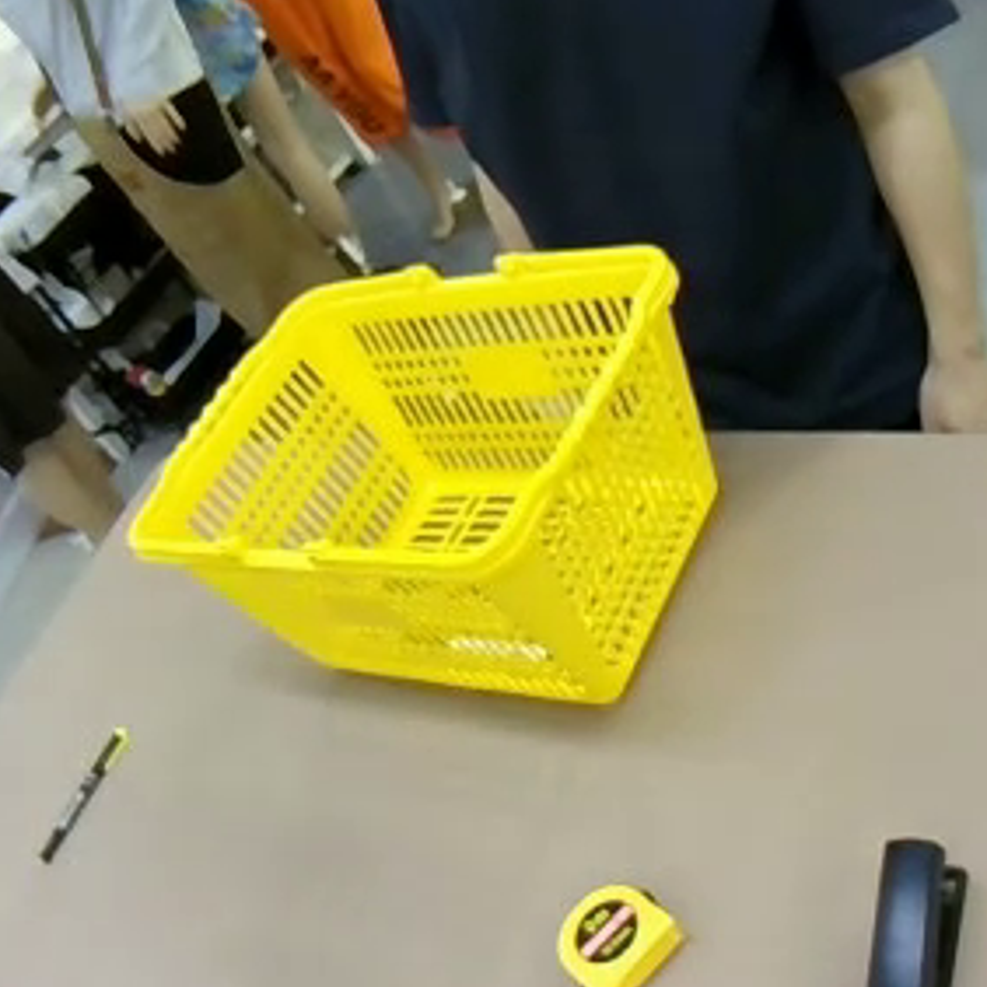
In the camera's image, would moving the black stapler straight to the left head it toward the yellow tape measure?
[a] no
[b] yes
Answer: [b]
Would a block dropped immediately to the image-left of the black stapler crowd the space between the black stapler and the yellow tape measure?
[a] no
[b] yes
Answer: [b]
